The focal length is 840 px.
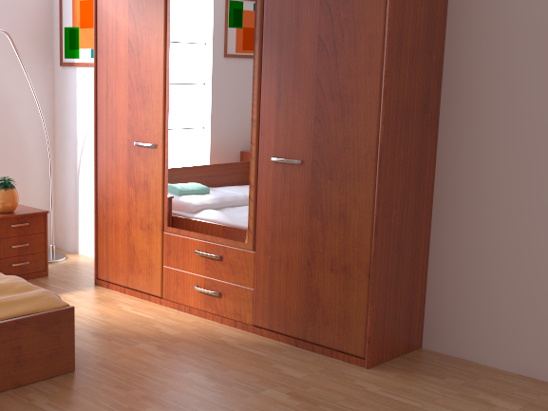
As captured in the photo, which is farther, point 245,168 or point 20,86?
point 20,86

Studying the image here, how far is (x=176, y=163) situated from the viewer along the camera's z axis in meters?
4.55

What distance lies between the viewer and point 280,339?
13.7 ft

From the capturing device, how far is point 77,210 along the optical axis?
5.94 meters

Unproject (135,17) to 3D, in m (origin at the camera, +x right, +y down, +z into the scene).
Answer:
(-0.77, -1.04, 4.66)

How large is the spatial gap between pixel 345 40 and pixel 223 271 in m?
1.37

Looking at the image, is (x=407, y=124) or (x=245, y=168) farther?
(x=245, y=168)

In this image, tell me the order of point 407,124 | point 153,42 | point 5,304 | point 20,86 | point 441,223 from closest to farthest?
1. point 5,304
2. point 407,124
3. point 441,223
4. point 153,42
5. point 20,86

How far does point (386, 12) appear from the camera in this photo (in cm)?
364

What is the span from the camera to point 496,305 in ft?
12.9

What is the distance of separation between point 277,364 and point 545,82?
1.69m

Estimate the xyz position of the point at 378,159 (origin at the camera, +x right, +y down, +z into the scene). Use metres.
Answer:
(0.45, -0.20, 3.72)

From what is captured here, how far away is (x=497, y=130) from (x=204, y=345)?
1680 millimetres

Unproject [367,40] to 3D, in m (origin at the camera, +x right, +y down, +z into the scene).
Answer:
(0.40, -0.71, 3.71)

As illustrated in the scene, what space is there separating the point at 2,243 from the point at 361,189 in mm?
2387

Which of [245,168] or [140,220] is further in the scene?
[140,220]

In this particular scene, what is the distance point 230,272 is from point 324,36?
1.31 meters

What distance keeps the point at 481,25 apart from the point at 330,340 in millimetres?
1575

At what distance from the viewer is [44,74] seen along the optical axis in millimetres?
5896

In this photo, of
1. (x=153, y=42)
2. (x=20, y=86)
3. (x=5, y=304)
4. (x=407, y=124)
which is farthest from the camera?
(x=20, y=86)

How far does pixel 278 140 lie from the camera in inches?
160

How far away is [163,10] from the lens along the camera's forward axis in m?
4.50

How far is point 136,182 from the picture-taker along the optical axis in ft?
15.7
